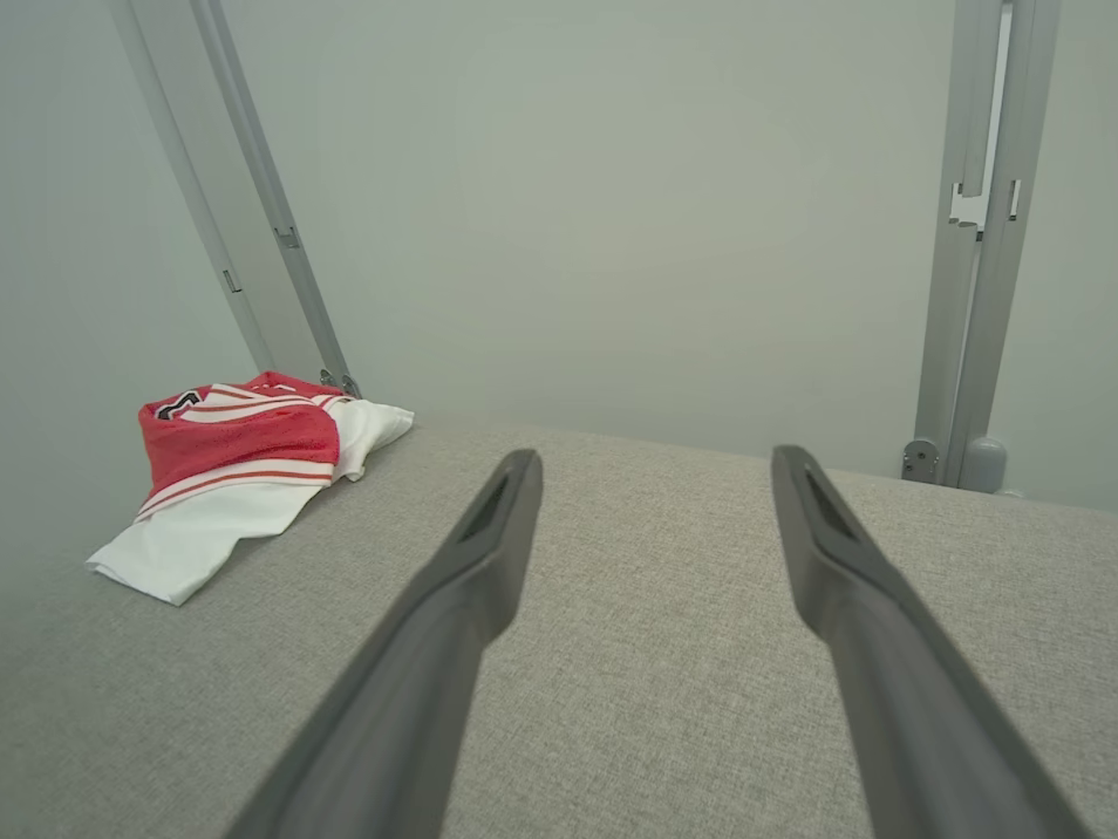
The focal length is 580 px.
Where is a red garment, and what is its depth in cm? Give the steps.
Pixel: (252, 431)
Endpoints: (148, 456), (334, 421)
Apparent size = sqrt((334 - 148)^2 + (456 - 421)^2) = 189 px
True size ≈ 12.9 cm
Depth = focal length * true size / apparent size = 580 * 12.9 / 189 = 39.6 cm
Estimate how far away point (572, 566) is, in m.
0.30
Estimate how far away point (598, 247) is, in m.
0.65
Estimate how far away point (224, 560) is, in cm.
33.5
